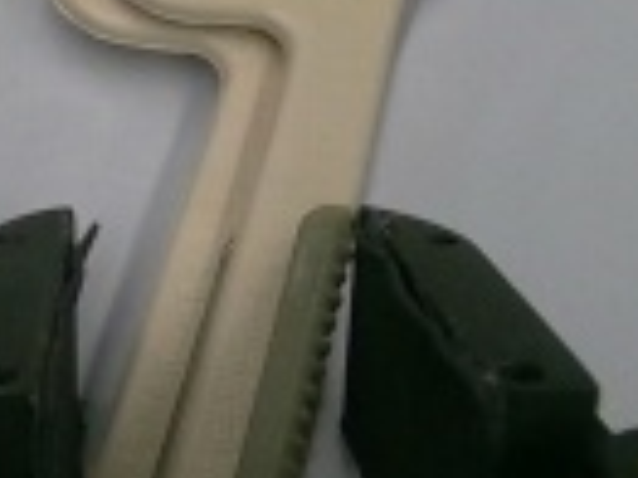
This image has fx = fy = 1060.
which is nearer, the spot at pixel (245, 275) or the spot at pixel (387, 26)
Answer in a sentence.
Looking at the spot at pixel (245, 275) and the spot at pixel (387, 26), what sits nearer the lens is the spot at pixel (245, 275).

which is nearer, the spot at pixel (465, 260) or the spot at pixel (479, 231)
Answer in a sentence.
Looking at the spot at pixel (465, 260) and the spot at pixel (479, 231), what sits nearer the lens is the spot at pixel (465, 260).

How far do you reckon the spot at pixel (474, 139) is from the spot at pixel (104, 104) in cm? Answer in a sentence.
The distance separating the spot at pixel (474, 139) and the spot at pixel (104, 104) is roughly 4.4 centimetres.

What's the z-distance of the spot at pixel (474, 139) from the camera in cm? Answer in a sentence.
The spot at pixel (474, 139) lies at roughly 13.0 centimetres from the camera.

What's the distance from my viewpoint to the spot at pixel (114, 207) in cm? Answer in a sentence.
The picture puts the spot at pixel (114, 207) at a depth of 11.5 centimetres.

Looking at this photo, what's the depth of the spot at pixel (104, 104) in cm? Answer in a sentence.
In this image, the depth of the spot at pixel (104, 104) is roughly 12.0 centimetres.

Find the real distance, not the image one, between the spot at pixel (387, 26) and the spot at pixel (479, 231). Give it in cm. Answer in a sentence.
The direct distance between the spot at pixel (387, 26) and the spot at pixel (479, 231) works out to 2.6 centimetres.

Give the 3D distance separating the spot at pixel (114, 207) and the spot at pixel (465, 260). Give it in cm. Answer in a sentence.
Measured in 3D, the distance from the spot at pixel (114, 207) to the spot at pixel (465, 260) is 4.3 centimetres.

